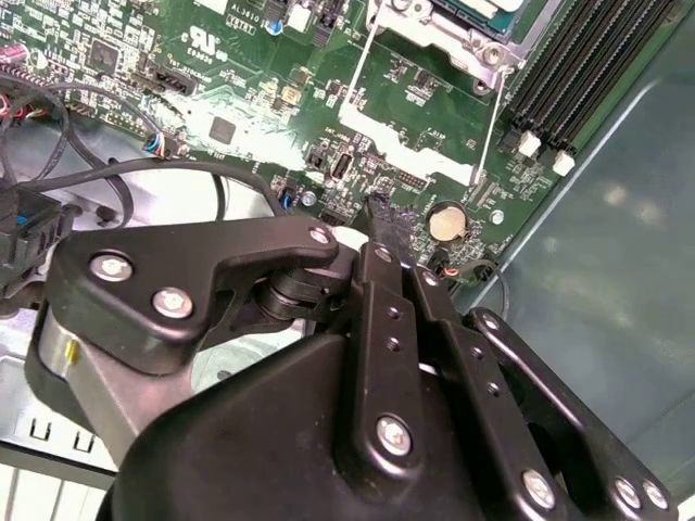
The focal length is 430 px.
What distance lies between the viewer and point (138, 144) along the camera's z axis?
8.78 inches

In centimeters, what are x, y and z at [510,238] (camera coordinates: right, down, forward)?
(9.1, -1.1, 23.8)

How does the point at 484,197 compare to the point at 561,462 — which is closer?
the point at 561,462

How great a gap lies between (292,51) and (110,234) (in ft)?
0.472

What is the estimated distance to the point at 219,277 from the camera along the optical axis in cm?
8.7

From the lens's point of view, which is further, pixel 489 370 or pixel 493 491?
pixel 489 370

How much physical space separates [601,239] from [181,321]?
178 millimetres

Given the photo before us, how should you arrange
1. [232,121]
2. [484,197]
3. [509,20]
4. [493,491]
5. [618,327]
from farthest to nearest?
[484,197] > [232,121] > [509,20] > [618,327] > [493,491]

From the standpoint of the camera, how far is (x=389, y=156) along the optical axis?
0.214 m

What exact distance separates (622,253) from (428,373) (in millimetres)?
122

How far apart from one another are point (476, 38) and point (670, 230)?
0.109 meters

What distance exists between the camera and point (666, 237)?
0.155 metres

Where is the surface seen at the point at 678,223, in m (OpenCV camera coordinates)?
(0.119, -0.013, 0.152)

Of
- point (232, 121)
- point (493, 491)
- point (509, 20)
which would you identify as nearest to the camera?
point (493, 491)

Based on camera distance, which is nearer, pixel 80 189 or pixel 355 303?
pixel 355 303

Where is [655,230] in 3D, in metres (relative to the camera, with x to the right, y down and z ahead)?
(0.116, -0.010, 0.160)

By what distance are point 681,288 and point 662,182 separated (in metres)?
0.047

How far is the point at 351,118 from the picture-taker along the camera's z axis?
0.671ft

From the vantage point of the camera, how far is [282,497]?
0.177ft

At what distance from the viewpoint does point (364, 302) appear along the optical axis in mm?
93

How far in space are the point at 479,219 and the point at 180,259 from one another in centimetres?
18.4

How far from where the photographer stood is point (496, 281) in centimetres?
24.0

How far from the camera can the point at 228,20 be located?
0.183 metres
